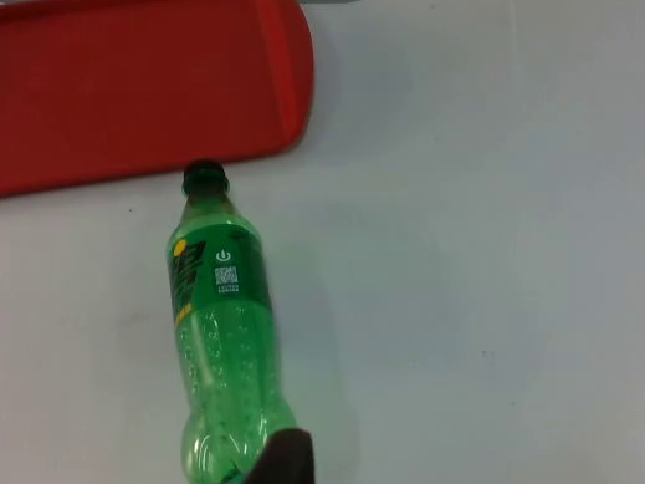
Prompt: Give me the range from the camera to the spot at (383,141).
Options: 59.2 cm | 31.7 cm
Response: 59.2 cm

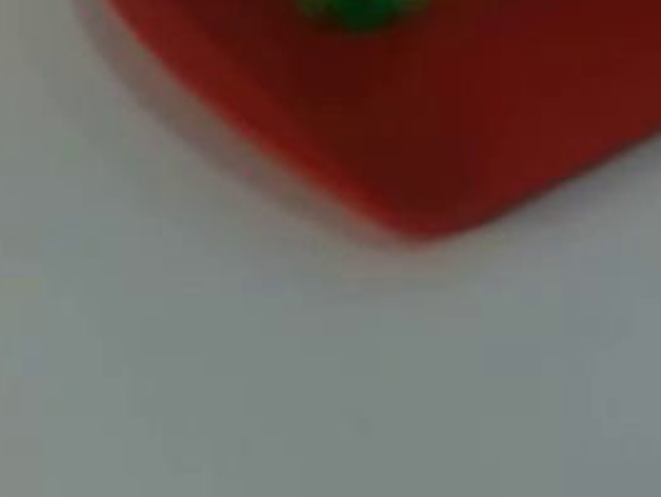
Prompt: Give me the range from the camera to the spot at (485,136).
Options: 19.3 cm | 60.5 cm | 34.2 cm | 10.9 cm
Response: 60.5 cm

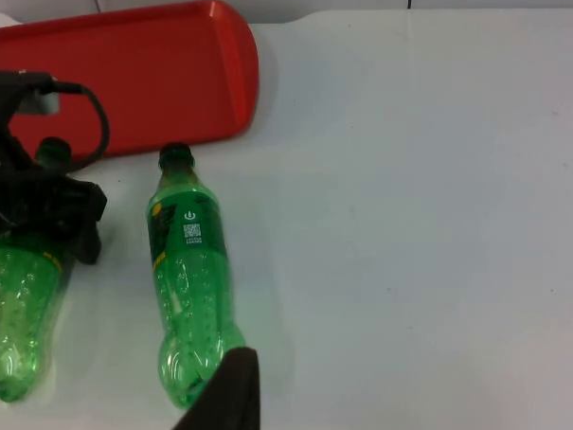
Prompt: Give me the range from the camera to the spot at (277,304).
Options: 45.8 cm | 20.7 cm | 14.0 cm | 30.8 cm
Response: 45.8 cm

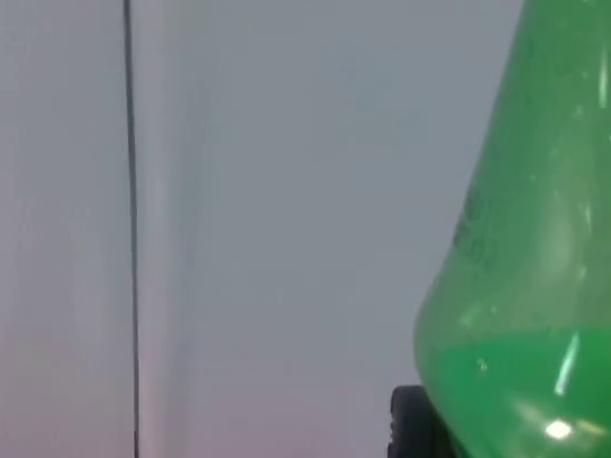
Prompt: Give me the range from the camera to the spot at (338,246).
Options: 185.3 cm | 86.2 cm | 40.1 cm
Response: 40.1 cm

